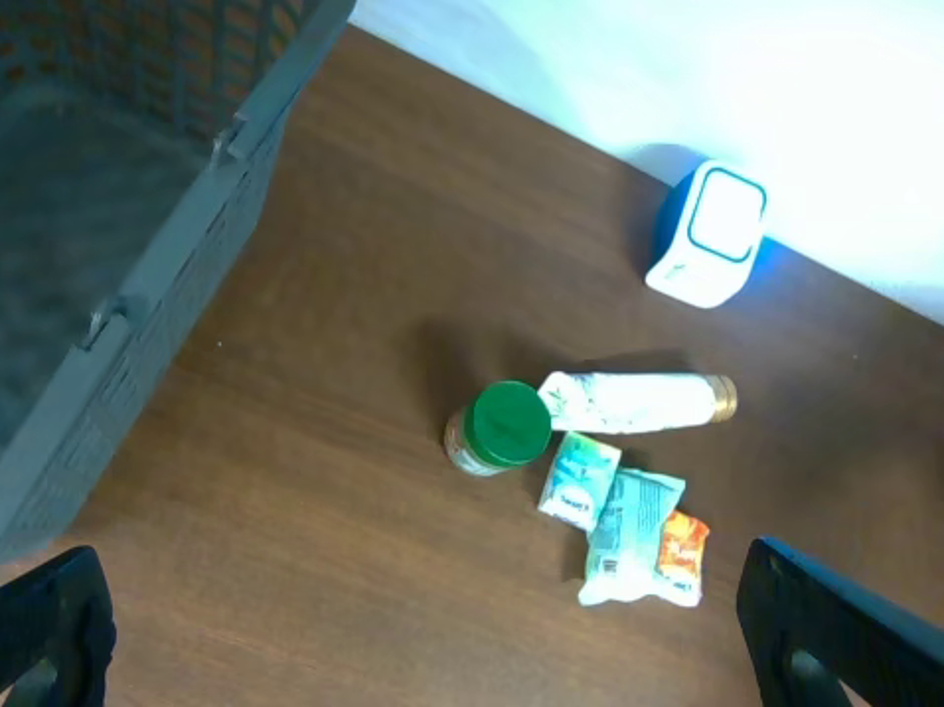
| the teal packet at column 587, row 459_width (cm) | 5 |
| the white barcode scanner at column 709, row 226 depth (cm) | 64 |
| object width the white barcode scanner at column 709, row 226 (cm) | 11 |
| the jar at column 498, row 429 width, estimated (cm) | 6 |
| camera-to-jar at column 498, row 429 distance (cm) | 50 |
